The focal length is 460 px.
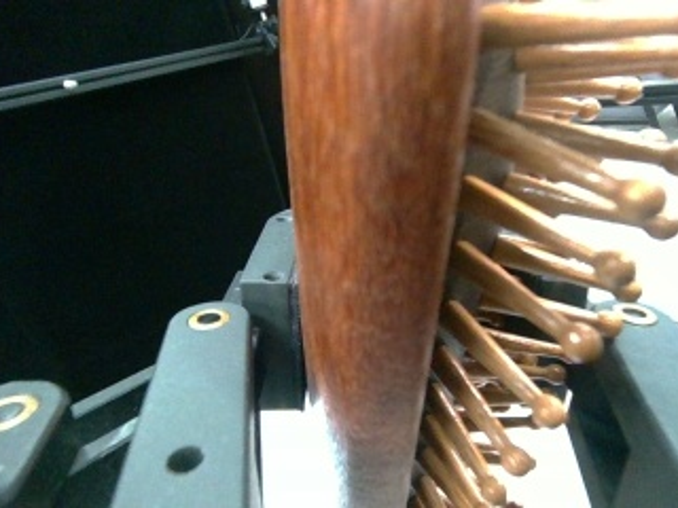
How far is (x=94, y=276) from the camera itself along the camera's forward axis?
1.151m

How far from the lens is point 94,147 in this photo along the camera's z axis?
1.075 metres

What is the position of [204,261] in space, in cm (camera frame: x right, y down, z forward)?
(-38.3, 2.1, 134.0)

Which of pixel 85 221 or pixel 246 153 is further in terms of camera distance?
pixel 246 153

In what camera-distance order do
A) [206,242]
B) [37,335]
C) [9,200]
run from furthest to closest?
[206,242] > [37,335] > [9,200]

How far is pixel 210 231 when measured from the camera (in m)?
1.332

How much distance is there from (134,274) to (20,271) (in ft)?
0.801

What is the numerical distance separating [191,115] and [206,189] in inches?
7.84

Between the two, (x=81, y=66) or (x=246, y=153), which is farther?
(x=246, y=153)

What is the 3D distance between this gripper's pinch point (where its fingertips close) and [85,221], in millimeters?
1168

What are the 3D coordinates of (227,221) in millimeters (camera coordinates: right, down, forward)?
(-322, -96, 1362)

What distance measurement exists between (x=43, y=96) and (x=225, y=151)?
44.6 cm

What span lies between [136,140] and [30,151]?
21.9 cm

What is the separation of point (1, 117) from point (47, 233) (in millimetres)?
255

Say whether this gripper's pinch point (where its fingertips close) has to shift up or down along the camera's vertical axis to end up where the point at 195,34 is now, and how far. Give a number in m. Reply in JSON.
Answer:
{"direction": "up", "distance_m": 0.555}

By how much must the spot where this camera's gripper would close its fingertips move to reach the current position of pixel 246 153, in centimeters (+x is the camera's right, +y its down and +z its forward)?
(-27.9, -29.8, 123.8)

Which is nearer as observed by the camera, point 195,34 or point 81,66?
point 81,66

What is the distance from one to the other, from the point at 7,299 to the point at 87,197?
278 millimetres

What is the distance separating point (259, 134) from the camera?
53.67 inches

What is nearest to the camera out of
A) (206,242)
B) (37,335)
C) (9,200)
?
(9,200)

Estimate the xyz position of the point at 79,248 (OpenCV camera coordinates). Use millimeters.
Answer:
(-611, -12, 1114)

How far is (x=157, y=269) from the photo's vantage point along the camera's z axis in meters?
1.254

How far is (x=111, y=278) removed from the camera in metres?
1.180

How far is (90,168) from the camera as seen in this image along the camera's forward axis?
1.081 m

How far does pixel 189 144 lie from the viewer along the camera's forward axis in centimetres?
122.9

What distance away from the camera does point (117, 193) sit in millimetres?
1138
